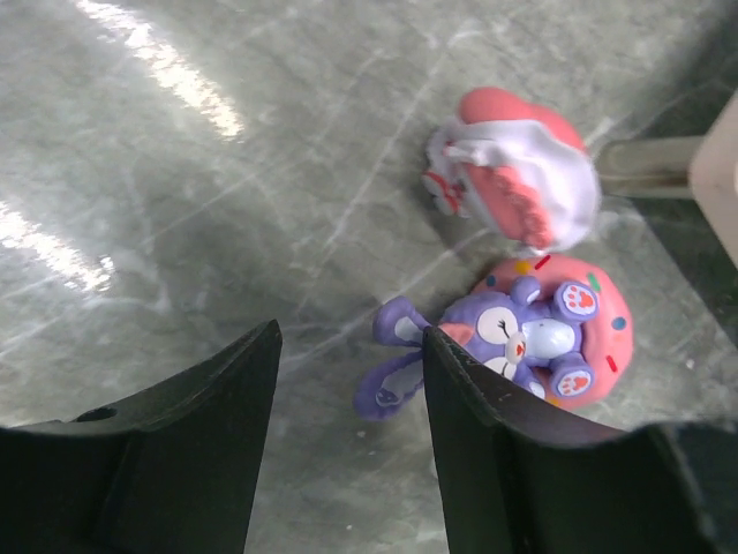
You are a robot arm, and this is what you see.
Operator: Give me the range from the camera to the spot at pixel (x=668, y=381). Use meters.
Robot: Approx. 0.260 m
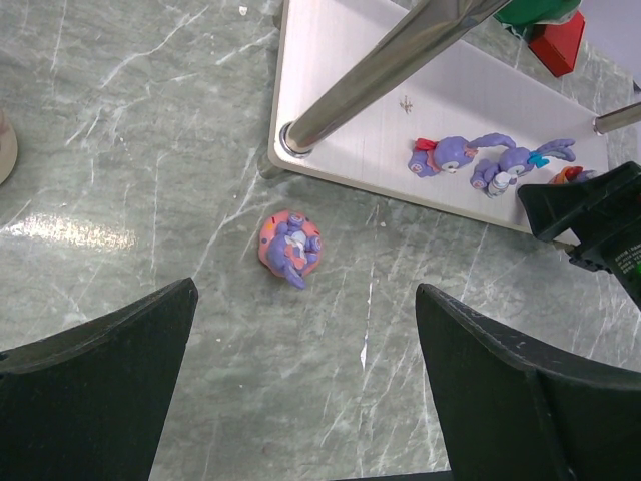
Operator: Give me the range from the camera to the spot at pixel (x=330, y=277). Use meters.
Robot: Approx. 0.390 m
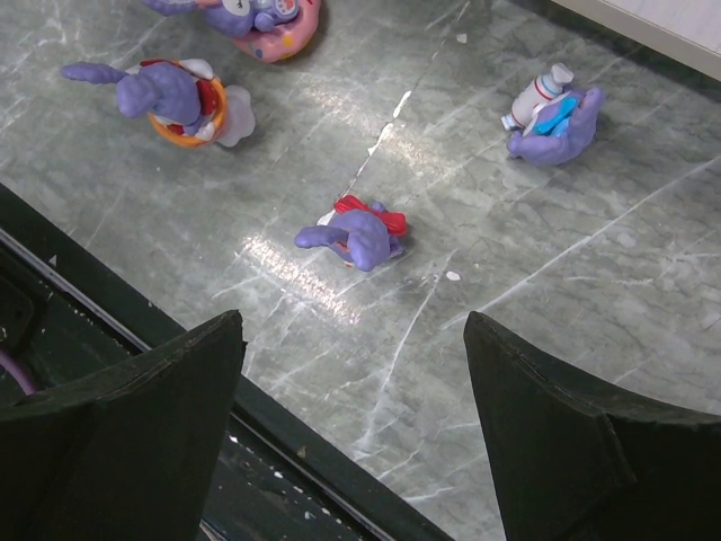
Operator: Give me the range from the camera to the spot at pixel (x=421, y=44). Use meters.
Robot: Approx. 0.269 m
